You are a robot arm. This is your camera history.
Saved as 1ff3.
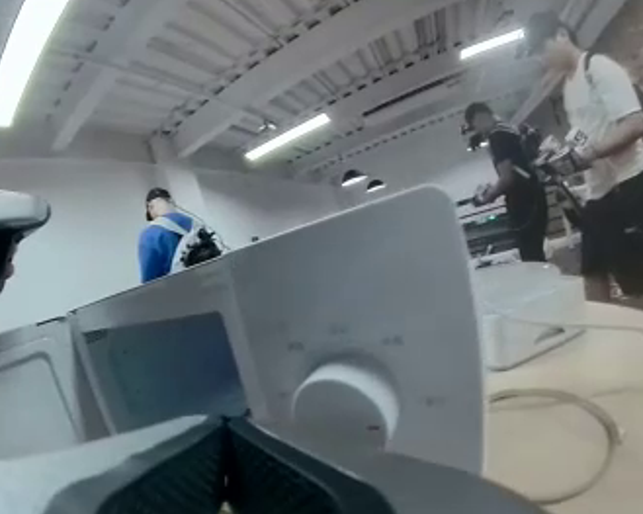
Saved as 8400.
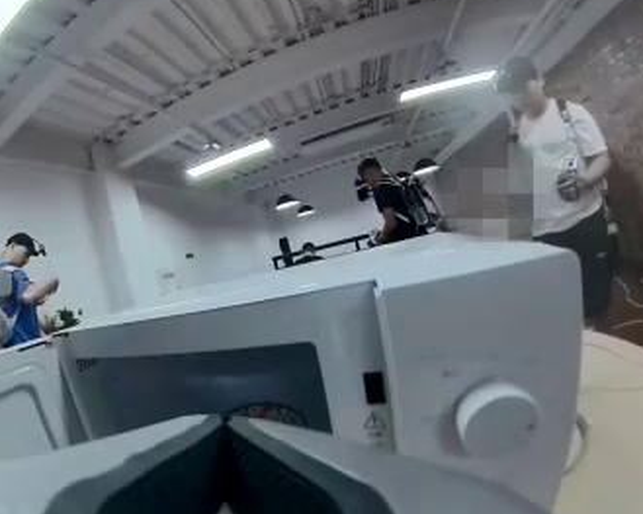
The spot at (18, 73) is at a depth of 51.2 inches.
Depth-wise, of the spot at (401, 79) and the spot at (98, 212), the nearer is the spot at (98, 212).
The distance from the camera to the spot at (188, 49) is 83.9 inches.
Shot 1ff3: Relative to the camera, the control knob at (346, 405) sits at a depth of 4.2 inches.
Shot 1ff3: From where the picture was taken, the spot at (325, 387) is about 4.1 inches away.
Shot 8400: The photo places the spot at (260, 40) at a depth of 94.0 inches.
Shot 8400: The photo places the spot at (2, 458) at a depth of 5.2 inches.
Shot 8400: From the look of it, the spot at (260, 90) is 106.2 inches from the camera.
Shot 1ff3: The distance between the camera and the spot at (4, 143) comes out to 62.0 inches.
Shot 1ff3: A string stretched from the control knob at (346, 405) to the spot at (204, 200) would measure 163.7 inches.
